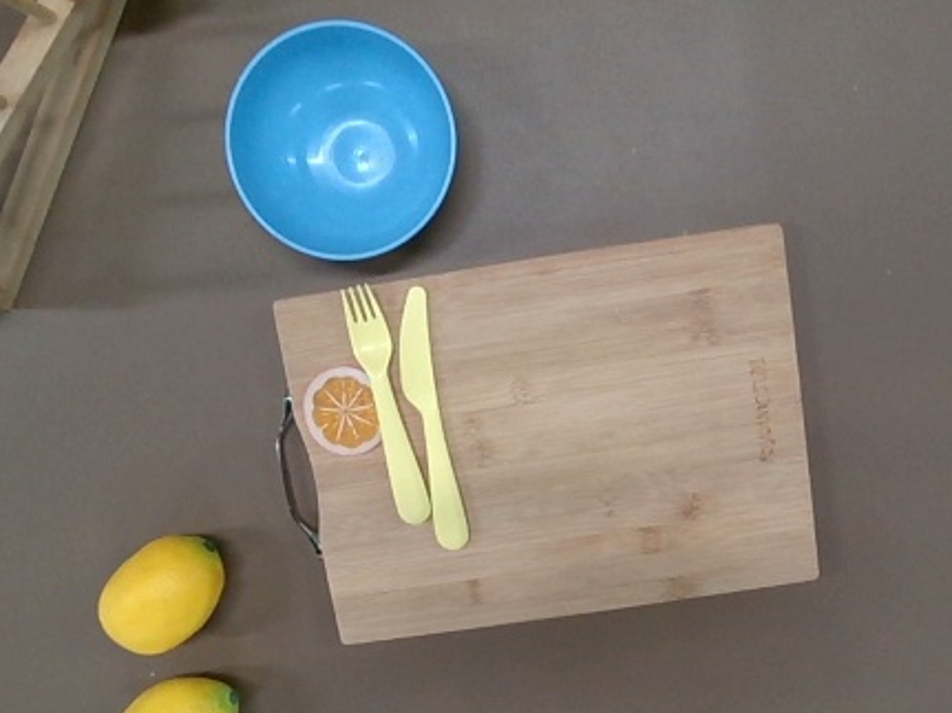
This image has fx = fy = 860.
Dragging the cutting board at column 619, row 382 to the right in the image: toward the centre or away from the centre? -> Away from the centre.
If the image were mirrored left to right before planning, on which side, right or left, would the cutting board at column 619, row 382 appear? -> Left.
